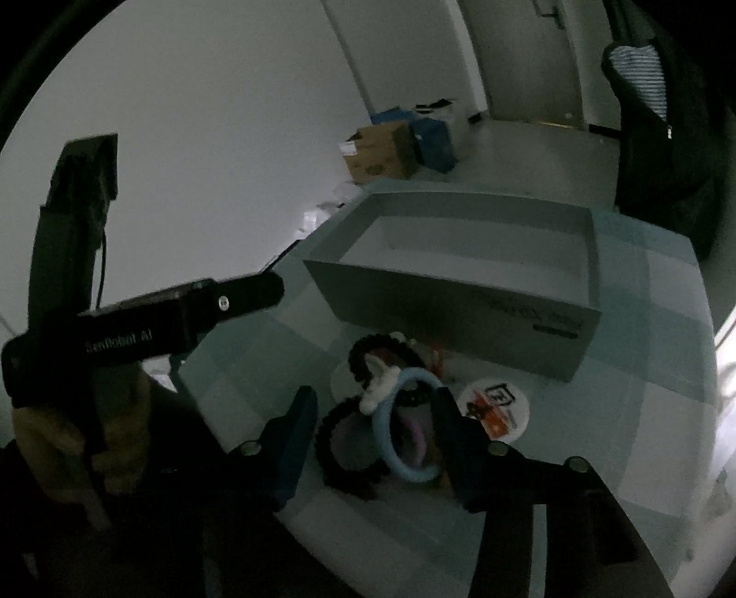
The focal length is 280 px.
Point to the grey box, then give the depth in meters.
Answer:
[460, 285], 0.127 meters

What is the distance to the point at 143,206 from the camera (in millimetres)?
610

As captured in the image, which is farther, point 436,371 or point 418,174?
point 418,174

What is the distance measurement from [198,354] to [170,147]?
2.671ft

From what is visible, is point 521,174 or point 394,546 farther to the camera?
point 521,174

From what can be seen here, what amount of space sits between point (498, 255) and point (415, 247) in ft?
0.248

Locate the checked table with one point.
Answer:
(644, 368)

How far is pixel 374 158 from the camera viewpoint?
39.13 inches

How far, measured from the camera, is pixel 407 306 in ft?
0.529

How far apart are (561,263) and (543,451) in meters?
0.132

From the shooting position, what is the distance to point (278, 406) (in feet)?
0.604

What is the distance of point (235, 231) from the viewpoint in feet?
2.938

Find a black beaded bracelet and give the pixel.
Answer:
[341, 442]

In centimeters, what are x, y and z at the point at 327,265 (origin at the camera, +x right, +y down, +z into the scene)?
(-3.0, -3.3, 17.1)

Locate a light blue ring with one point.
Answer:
[405,437]

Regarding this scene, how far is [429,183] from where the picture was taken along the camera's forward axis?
1.116 ft

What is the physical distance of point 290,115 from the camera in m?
0.843

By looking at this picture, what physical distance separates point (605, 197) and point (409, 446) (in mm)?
1329

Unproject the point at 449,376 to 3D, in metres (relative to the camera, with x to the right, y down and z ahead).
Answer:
(0.044, 0.034, 0.162)

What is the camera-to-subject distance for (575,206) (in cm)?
14.0

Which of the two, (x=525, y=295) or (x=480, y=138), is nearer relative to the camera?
(x=525, y=295)
